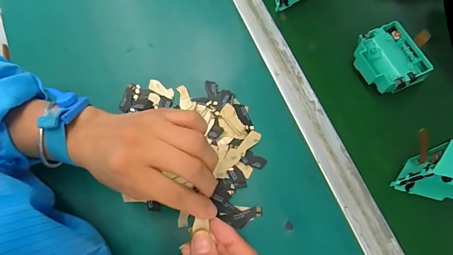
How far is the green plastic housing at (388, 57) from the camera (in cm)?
36.8
